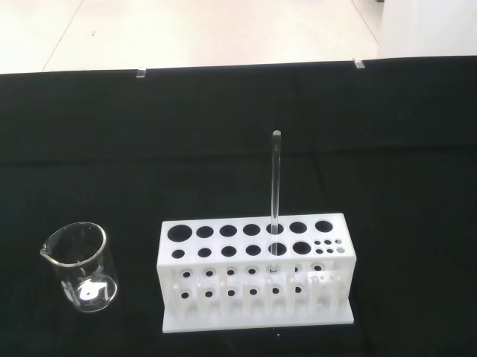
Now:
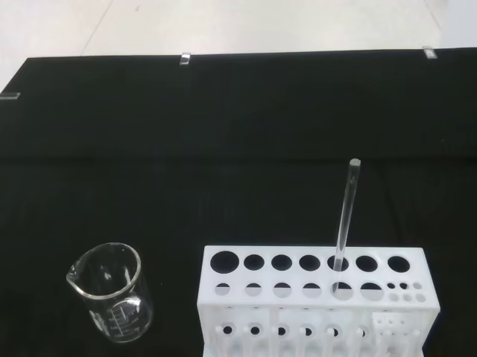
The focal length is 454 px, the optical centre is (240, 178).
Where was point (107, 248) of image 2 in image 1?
[76, 226]
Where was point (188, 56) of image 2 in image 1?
[144, 70]
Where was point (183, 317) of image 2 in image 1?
[146, 288]
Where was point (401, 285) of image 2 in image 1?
[325, 241]
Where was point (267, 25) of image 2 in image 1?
[221, 47]
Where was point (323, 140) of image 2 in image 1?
[267, 138]
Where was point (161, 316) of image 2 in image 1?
[125, 288]
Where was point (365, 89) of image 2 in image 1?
[303, 95]
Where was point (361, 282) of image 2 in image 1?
[294, 242]
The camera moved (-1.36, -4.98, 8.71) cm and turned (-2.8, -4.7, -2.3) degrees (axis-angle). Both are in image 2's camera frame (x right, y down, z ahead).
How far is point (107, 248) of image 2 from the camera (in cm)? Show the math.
Match in image 1: (76, 226)
Lens distortion: small
Without the rotation = (76, 226) rotated by (2.8, 4.7, 2.3) degrees = (116, 197)
Shift in y = 197 - 248 = -51 px
Pixels from centre = 197 - 178 = 19 px
Depth = (focal length * move down - pixels from centre * move ahead) / shift = (454 * (-4.98) - 19 * 8.71) / (-51) = (-2260.92 - 165.49) / (-51) = -2426.41 / (-51) = 47.6 cm
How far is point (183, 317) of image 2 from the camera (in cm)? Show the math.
Match in image 1: (146, 288)
Lens distortion: small
Without the rotation = (146, 288) rotated by (2.8, 4.7, 2.3) degrees = (181, 260)
Shift in y = 260 - 317 = -57 px
Pixels from centre = 260 - 178 = 82 px
Depth = (focal length * move down - pixels from centre * move ahead) / shift = (454 * (-4.98) - 82 * 8.71) / (-57) = (-2260.92 - 714.22) / (-57) = -2975.14 / (-57) = 52.2 cm
